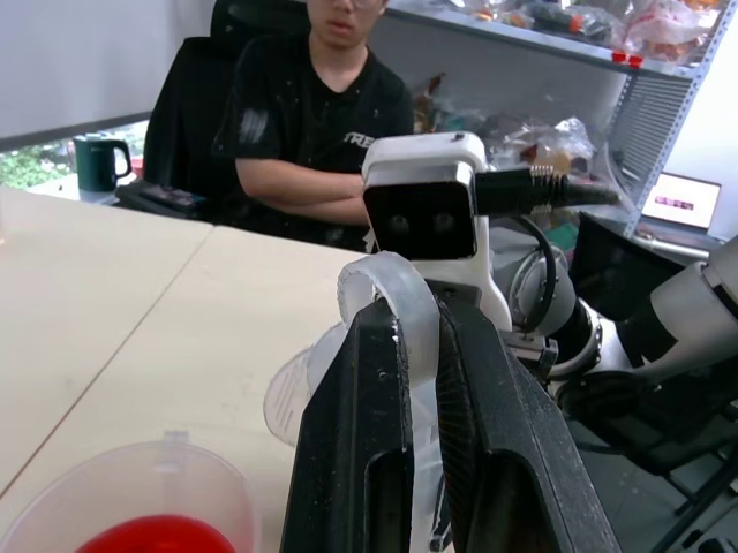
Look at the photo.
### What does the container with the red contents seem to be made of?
It seems to be made of clear plastic.

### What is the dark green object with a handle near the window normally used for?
It is a mug, normally used for drinking beverages such as coffee or tea.

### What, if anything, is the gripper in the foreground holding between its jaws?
It is holding a curved, translucent whitish piece that looks like part of a plastic item.

### What's the range from the camera to the surface at (475, 271) in centimetres? Reply in plain English.
18.3 centimeters or so.

